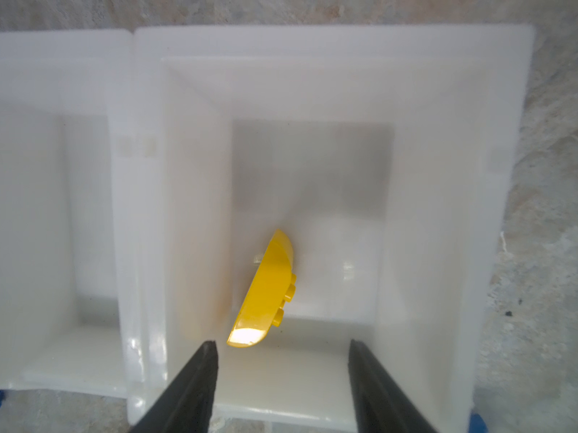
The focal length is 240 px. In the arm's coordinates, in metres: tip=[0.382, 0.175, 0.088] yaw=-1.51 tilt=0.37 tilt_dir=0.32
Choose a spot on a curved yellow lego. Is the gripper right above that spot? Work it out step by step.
Curved yellow lego: pixel (273, 287)
Going straight down, the gripper lands at: (300, 285)
Error right in the image ≈ -0.013 m
Error up in the image ≈ 0.010 m
Image right, in the arm's axes = (cos(yaw), sin(yaw)) = (cos(-1.51), sin(-1.51)) = (0.061, -0.998)
Image up, in the arm's axes = (-sin(yaw), cos(yaw)) = (0.998, 0.061)
Move = error right * image right + error up * image up = -0.013 * (0.061, -0.998) + 0.010 * (0.998, 0.061) = (0.009, 0.014) m
New position = tip + move = (0.382, 0.175) + (0.009, 0.014) = (0.391, 0.189) m
Distance to move = sqrt(0.009^2 + 0.014^2) = 0.017 m
Lined up (within 0.02 m)? 0.017 < 0.02, so yes
